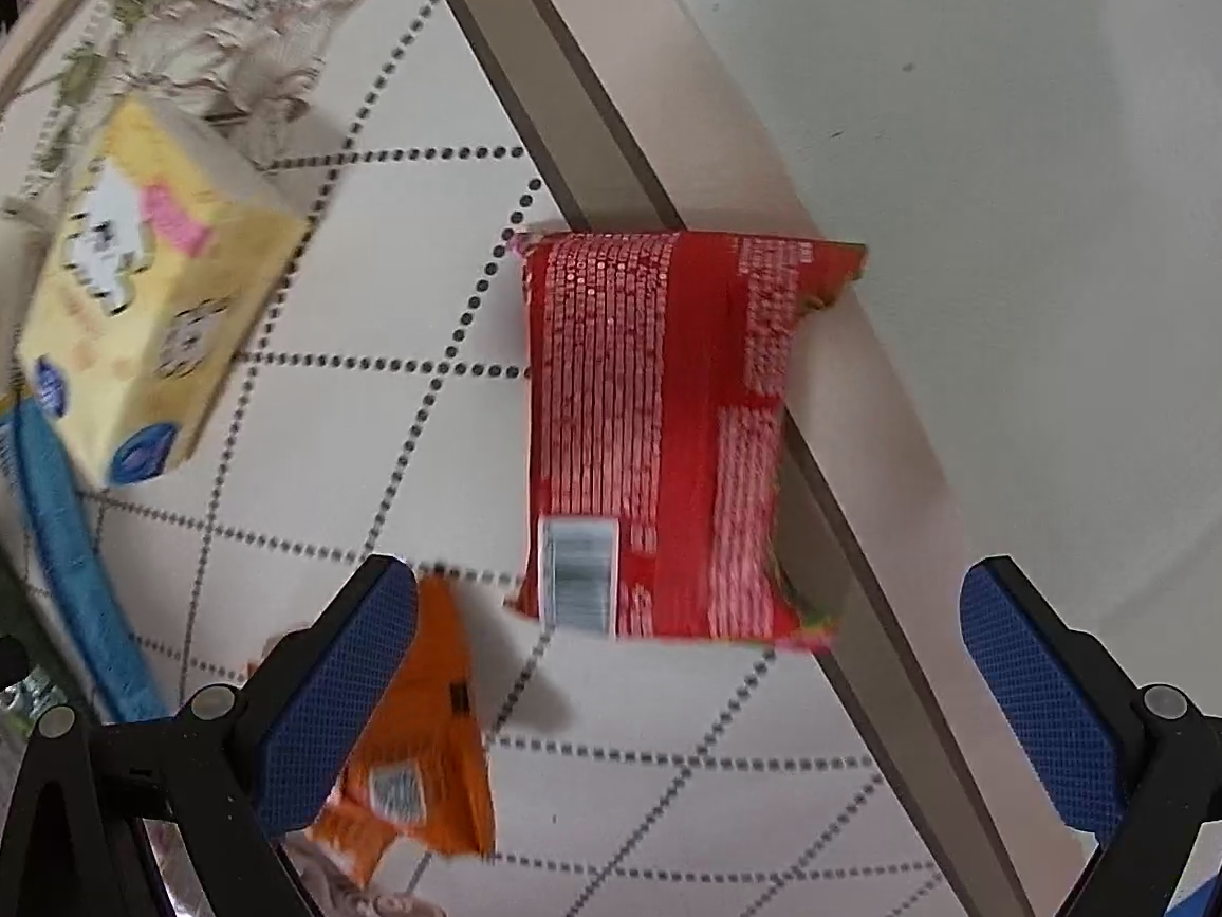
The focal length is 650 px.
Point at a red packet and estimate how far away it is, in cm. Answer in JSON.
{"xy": [661, 341], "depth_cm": 12.7}
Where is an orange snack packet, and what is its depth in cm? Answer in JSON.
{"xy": [414, 775], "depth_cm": 12.3}
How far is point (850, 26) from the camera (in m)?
0.147
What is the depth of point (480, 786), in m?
0.134
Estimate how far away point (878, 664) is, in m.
0.162
